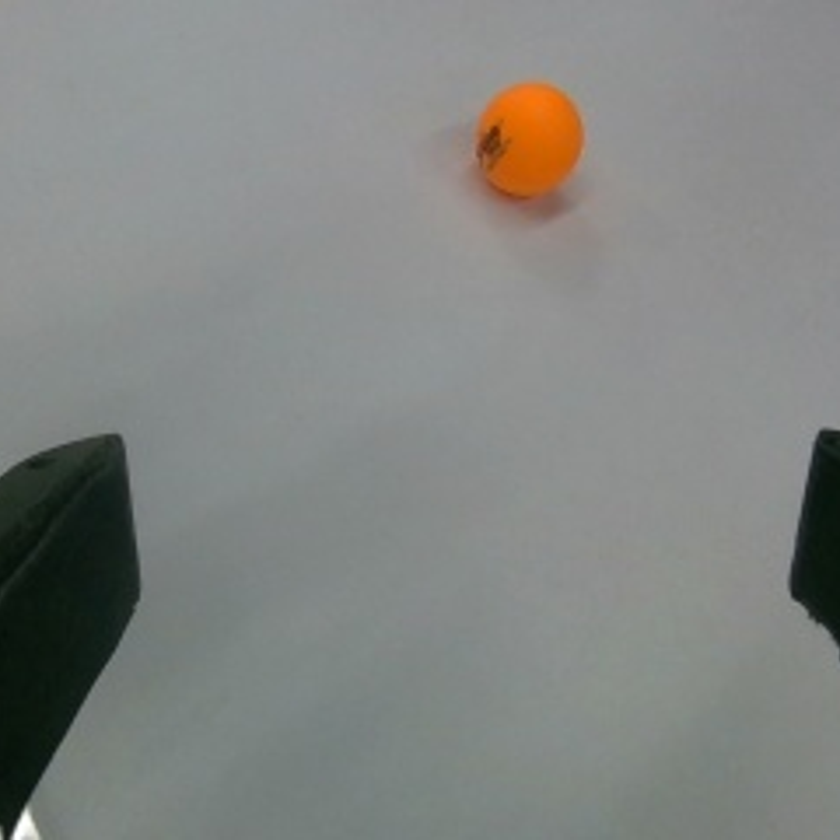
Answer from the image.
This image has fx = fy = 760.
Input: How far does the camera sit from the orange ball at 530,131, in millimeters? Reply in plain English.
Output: From the lens, the orange ball at 530,131 is about 269 mm away.
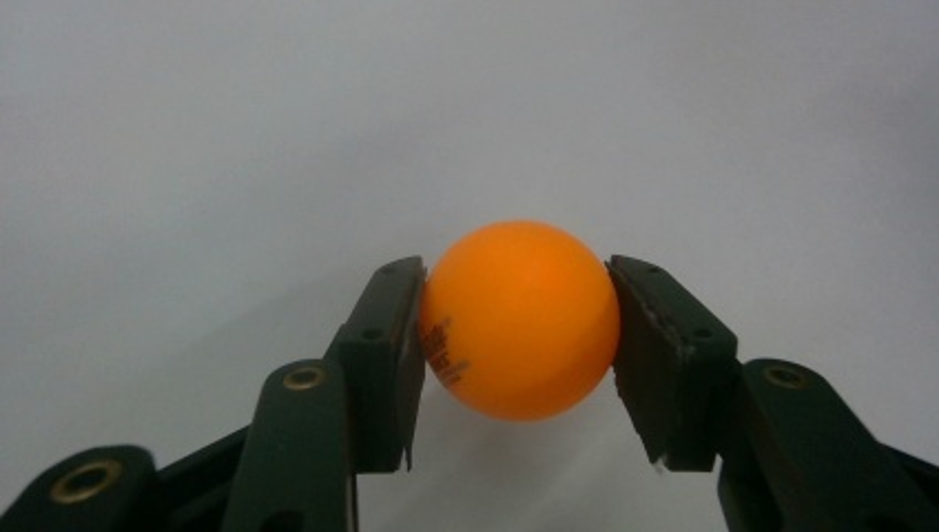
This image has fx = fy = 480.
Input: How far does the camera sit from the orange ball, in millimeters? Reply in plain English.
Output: From the lens, the orange ball is about 70 mm away.
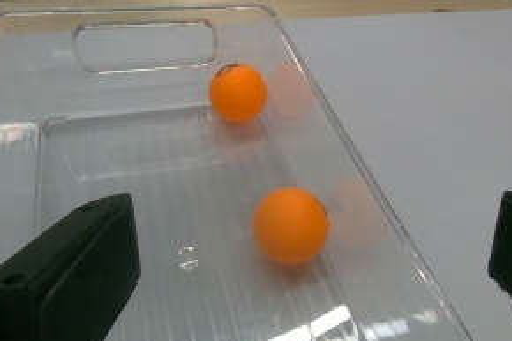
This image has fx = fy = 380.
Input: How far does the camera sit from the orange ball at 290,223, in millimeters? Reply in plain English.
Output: From the lens, the orange ball at 290,223 is about 188 mm away.
